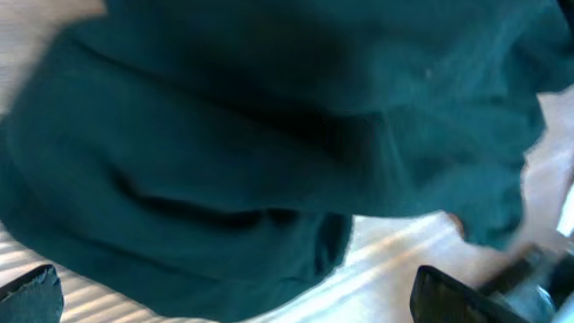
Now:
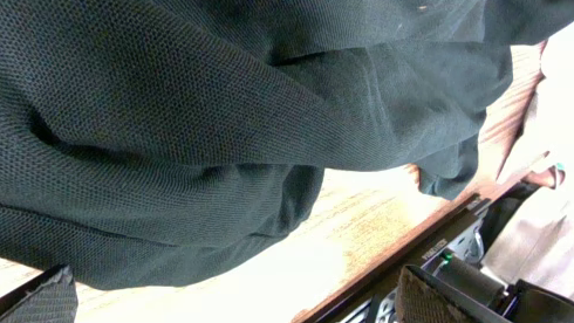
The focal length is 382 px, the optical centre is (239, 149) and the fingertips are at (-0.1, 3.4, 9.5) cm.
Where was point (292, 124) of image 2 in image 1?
[307, 179]
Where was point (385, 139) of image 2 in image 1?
[401, 190]
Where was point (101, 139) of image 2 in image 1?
[164, 191]
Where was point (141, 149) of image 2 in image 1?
[192, 197]
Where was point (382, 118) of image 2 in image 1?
[398, 171]
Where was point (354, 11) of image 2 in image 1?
[362, 84]
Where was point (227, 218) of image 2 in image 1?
[264, 259]
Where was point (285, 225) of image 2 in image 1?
[319, 271]
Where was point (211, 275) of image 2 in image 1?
[254, 315]
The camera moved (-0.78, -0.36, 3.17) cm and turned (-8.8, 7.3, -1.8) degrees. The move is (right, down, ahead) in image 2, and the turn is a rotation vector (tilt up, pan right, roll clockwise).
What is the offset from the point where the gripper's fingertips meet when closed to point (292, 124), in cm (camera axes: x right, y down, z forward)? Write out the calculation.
In image 1: (307, 179)
Lens distortion: small
Without the rotation = (307, 179) rotated by (8.8, -7.3, 1.8) degrees = (257, 121)
Parallax in x = 257 - 292 = -35 px
Pixels from centre = 257 - 239 = 18 px
Depth = (focal length * move right - pixels from centre * move ahead) / parallax = (382 * (-0.78) - 18 * 3.17) / (-35) = (-297.96 - 57.06) / (-35) = -355.02 / (-35) = 10.1 cm
Right of the camera = (x - centre x) * depth / focal length = (292 - 239) * 10.1 / 382 = 1.4 cm
Down from the camera = (y - centre y) * depth / focal length = (124 - 149) * 10.1 / 382 = -0.7 cm
Offset = (right, down, depth) - fingertips = (1.4, -0.7, 10.1) - (-0.1, 3.4, 9.5) = (1.5, -4.1, 0.6) cm
Would the fingertips close on that exact spot? no
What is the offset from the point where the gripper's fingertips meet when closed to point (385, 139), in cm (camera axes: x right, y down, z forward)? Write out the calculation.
In image 1: (401, 190)
Lens distortion: small
Without the rotation = (401, 190) rotated by (8.8, -7.3, 1.8) degrees = (345, 135)
Parallax in x = 345 - 385 = -40 px
Pixels from centre = 345 - 239 = 106 px
Depth = (focal length * move right - pixels from centre * move ahead) / parallax = (382 * (-0.78) - 106 * 3.17) / (-40) = (-297.96 - 336.02) / (-40) = -633.98 / (-40) = 15.8 cm
Right of the camera = (x - centre x) * depth / focal length = (385 - 239) * 15.8 / 382 = 6.0 cm
Down from the camera = (y - centre y) * depth / focal length = (139 - 149) * 15.8 / 382 = -0.4 cm
Offset = (right, down, depth) - fingertips = (6.0, -0.4, 15.8) - (-0.1, 3.4, 9.5) = (6.1, -3.8, 6.3) cm
Would the fingertips close on that exact spot? no
